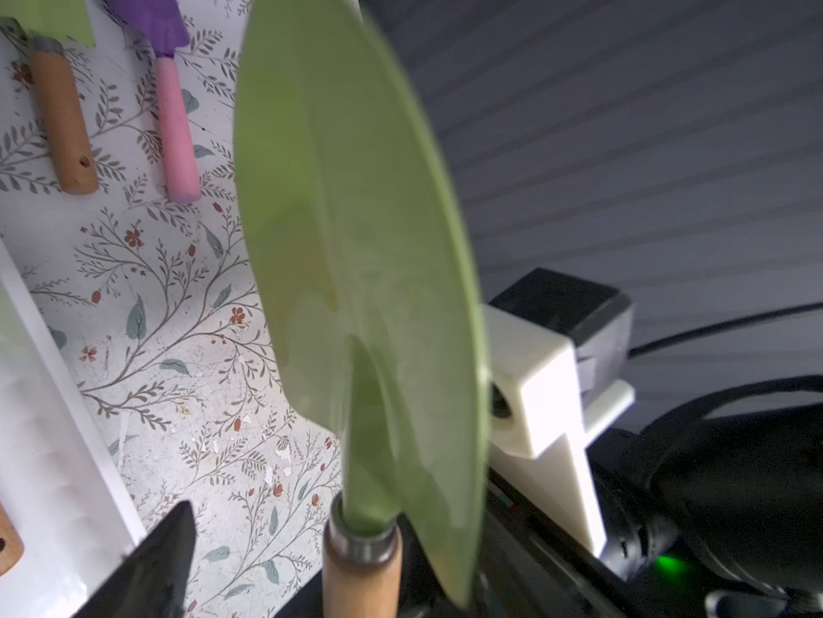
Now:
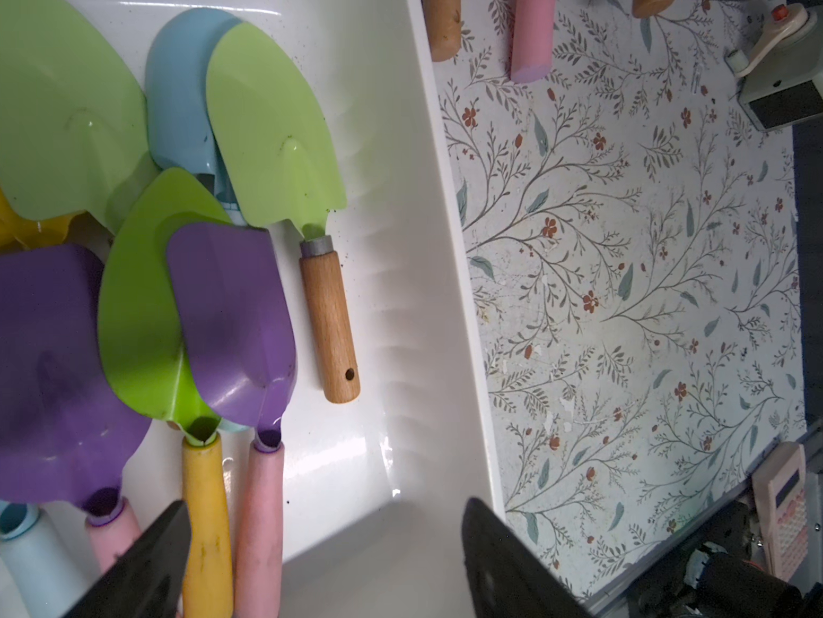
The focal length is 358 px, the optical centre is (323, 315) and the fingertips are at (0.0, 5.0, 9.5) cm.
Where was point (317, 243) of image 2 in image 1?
out of view
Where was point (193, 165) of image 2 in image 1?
out of view
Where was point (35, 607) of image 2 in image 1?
out of view
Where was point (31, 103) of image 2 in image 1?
out of view
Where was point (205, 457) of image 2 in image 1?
out of view
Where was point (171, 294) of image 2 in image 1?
out of view
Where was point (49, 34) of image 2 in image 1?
out of view
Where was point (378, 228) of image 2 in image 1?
[18, 375]
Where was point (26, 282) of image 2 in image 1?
out of view
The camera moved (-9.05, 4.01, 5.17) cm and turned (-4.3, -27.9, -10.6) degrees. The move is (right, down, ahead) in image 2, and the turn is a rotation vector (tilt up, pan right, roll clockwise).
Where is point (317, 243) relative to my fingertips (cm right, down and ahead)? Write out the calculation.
Same point in image 1: out of view, so can't triangulate
Depth ≈ 18.3 cm
Right of the camera ≈ -0.3 cm
Down from the camera ≈ -3.4 cm
Offset = (right, down, depth) - fingertips = (-0.3, -3.4, 18.3) - (0.0, 5.0, 9.5) = (-0.3, -8.4, 8.8) cm
Between the fingers? no
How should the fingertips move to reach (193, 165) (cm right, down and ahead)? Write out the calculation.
Same point in image 1: out of view, so can't triangulate
Depth ≈ 16.5 cm
Right of the camera ≈ -6.0 cm
Down from the camera ≈ -6.5 cm
Offset = (right, down, depth) - fingertips = (-6.0, -6.5, 16.5) - (0.0, 5.0, 9.5) = (-6.0, -11.5, 7.0) cm
Between the fingers? no
